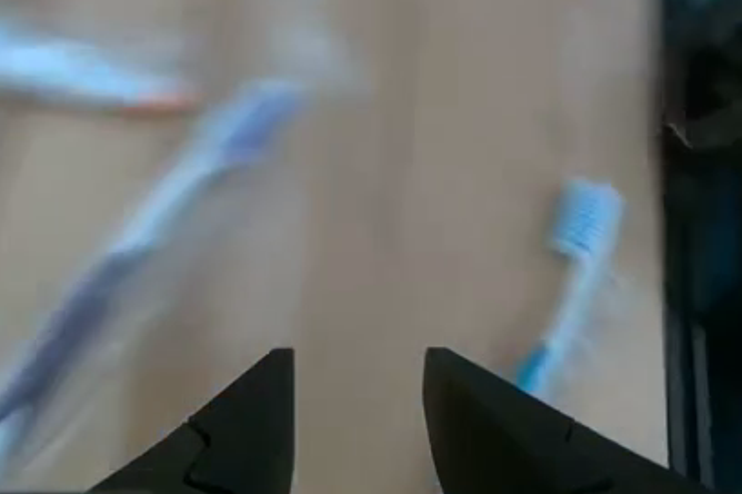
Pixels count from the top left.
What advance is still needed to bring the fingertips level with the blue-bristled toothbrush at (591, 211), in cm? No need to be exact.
11 cm
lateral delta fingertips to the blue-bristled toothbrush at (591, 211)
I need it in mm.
right: 96 mm
